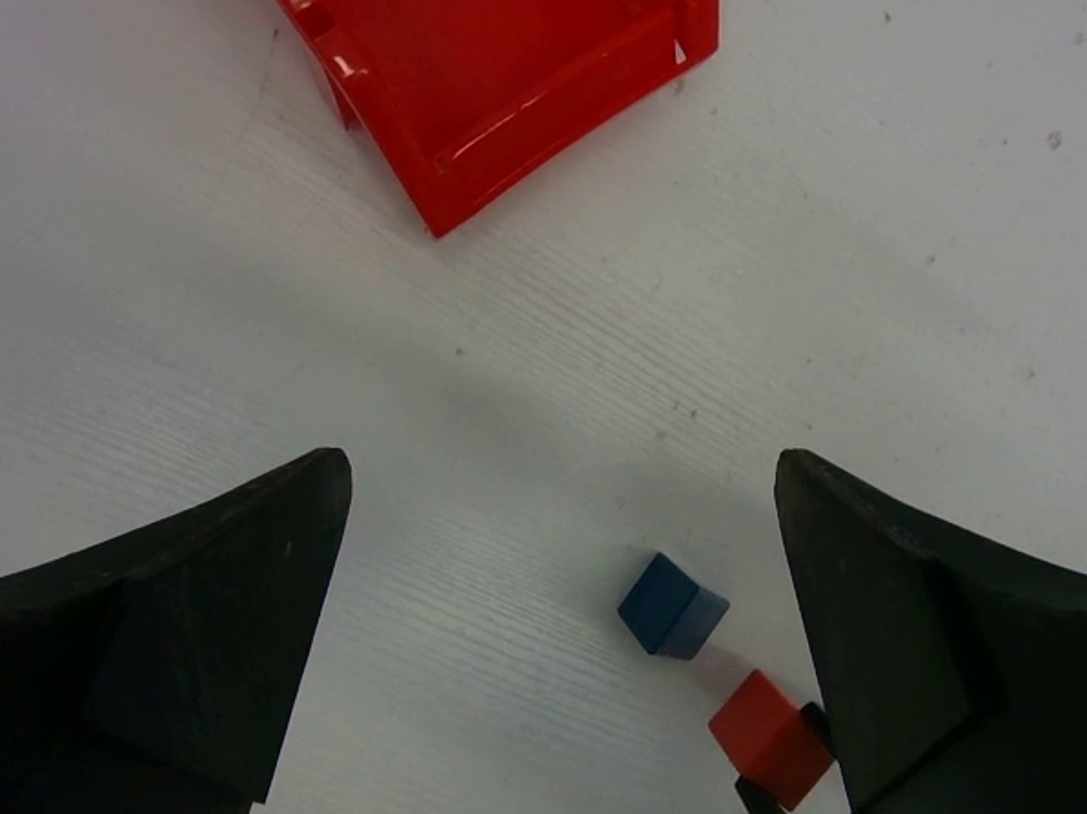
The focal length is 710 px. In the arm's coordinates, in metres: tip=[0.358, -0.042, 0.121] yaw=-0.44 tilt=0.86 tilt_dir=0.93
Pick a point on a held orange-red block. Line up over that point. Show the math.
Held orange-red block: pixel (774, 738)
Spot straight below the gripper: (496, 447)
Offset right in the image ~ 0.099 m
Offset up in the image ~ -0.108 m
Image right, in the arm's axes = (cos(yaw), sin(yaw)) = (cos(-0.44), sin(-0.44)) = (0.905, -0.426)
Image up, in the arm's axes = (-sin(yaw), cos(yaw)) = (0.426, 0.905)
Move = offset right * image right + offset up * image up = 0.099 * (0.905, -0.426) + (-0.108) * (0.426, 0.905) = (0.044, -0.140) m
New position = tip + move = (0.358, -0.042) + (0.044, -0.140) = (0.402, -0.182) m
Length of the move = sqrt(0.044**2 + (-0.140)**2) = 0.147 m
Already lined up (within 0.02 m)? 0.147 >= 0.02, so no
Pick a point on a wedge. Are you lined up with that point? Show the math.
Wedge: pixel (672, 605)
Spot straight below the gripper: (496, 447)
Offset right in the image ~ 0.060 m
Offset up in the image ~ -0.056 m
Image right, in the arm's axes = (cos(yaw), sin(yaw)) = (cos(-0.44), sin(-0.44)) = (0.905, -0.426)
Image up, in the arm's axes = (-sin(yaw), cos(yaw)) = (0.426, 0.905)
Move = offset right * image right + offset up * image up = 0.060 * (0.905, -0.426) + (-0.056) * (0.426, 0.905) = (0.030, -0.076) m
New position = tip + move = (0.358, -0.042) + (0.030, -0.076) = (0.388, -0.118) m
Length of the move = sqrt(0.030**2 + (-0.076)**2) = 0.082 m
Lined up (within 0.02 m)? 0.082 >= 0.02, so no
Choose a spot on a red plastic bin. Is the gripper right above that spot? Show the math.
Red plastic bin: pixel (519, 68)
Spot straight below the gripper: (496, 447)
Offset right in the image ~ 0.007 m
Offset up in the image ~ 0.136 m
Image right, in the arm's axes = (cos(yaw), sin(yaw)) = (cos(-0.44), sin(-0.44)) = (0.905, -0.426)
Image up, in the arm's axes = (-sin(yaw), cos(yaw)) = (0.426, 0.905)
Move = offset right * image right + offset up * image up = 0.007 * (0.905, -0.426) + 0.136 * (0.426, 0.905) = (0.064, 0.120) m
New position = tip + move = (0.358, -0.042) + (0.064, 0.120) = (0.422, 0.078) m
Length of the move = sqrt(0.064**2 + 0.120**2) = 0.136 m
Lined up (within 0.02 m)? 0.136 >= 0.02, so no
